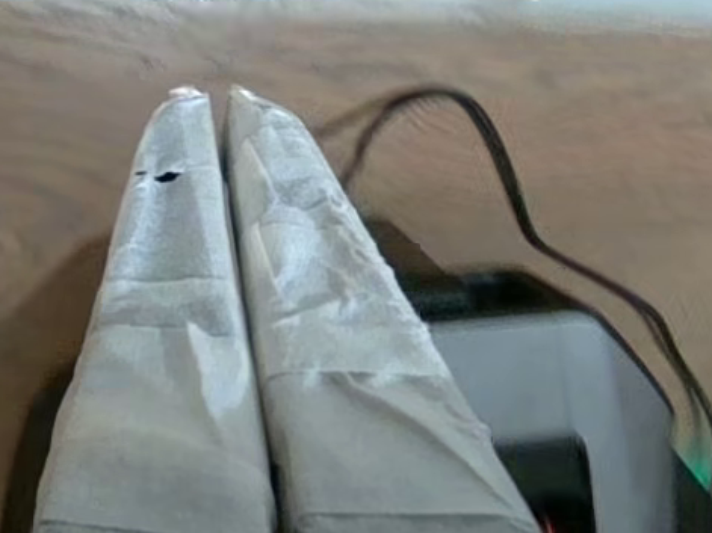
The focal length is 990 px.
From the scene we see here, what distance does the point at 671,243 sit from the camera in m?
1.019

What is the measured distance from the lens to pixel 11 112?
71.7cm

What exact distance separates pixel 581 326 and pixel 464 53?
0.282 metres

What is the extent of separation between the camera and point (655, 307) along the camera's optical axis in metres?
1.042

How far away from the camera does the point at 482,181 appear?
0.911m

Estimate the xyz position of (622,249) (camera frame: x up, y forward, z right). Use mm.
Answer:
(19, 1000, 236)

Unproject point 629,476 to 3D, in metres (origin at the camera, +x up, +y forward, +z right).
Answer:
(-0.140, 0.752, 0.177)

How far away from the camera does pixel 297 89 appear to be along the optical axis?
2.639 feet

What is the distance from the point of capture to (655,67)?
93.4 cm

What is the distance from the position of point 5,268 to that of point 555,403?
1.368ft

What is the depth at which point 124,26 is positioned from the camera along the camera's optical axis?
2.375 feet

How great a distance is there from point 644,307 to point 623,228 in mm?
91

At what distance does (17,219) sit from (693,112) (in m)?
0.608

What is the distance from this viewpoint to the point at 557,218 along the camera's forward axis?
3.140 feet

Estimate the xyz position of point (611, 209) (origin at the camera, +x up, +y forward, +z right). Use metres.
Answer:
(0.055, 0.976, 0.222)

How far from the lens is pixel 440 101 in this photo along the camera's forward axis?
86.4 centimetres
